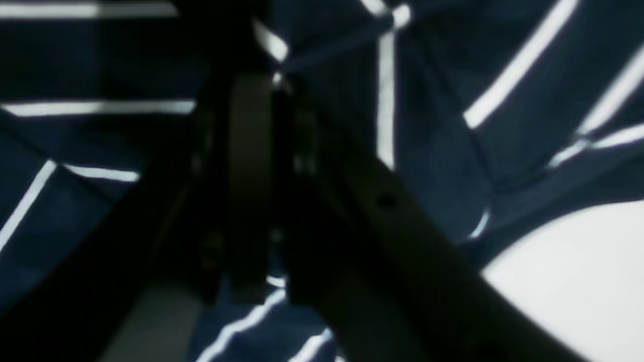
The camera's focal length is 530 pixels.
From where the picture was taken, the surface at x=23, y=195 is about 15.6cm away.
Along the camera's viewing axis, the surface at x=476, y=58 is 14.4cm out.
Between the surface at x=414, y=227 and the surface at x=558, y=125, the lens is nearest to the surface at x=414, y=227.
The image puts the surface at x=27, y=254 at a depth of 16.8cm.
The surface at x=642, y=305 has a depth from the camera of 21.1cm.
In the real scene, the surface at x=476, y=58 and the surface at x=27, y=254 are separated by 15.1cm, point to point.
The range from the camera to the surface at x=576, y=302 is 20.7cm.
